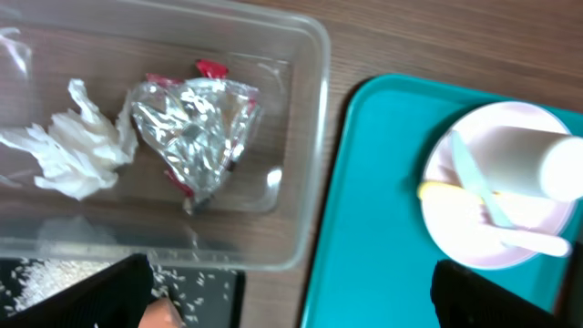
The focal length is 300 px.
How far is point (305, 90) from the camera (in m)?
0.301
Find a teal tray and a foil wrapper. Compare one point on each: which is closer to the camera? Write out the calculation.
Teal tray: at (379, 254), depth ≈ 33.8 cm
Foil wrapper: at (195, 114), depth ≈ 23.8 cm
Comparison: 23.8 < 33.8
Closer: foil wrapper
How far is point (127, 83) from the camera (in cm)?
28.1
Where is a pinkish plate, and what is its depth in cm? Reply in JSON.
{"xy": [472, 246], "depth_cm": 34.3}
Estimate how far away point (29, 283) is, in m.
0.297
